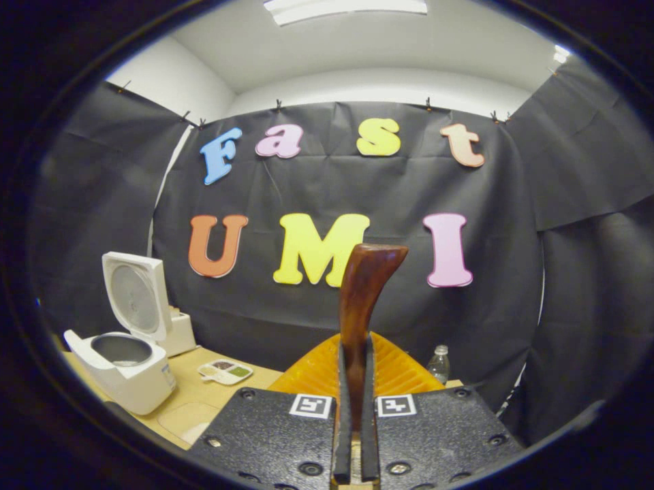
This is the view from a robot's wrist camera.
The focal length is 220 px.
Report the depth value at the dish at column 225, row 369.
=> 563 mm
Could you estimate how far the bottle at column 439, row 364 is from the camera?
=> 380 mm
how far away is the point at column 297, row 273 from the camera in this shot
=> 806 mm
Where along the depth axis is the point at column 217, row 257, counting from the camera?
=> 860 mm
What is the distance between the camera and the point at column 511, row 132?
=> 702 mm
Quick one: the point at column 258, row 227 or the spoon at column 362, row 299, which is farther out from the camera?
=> the point at column 258, row 227
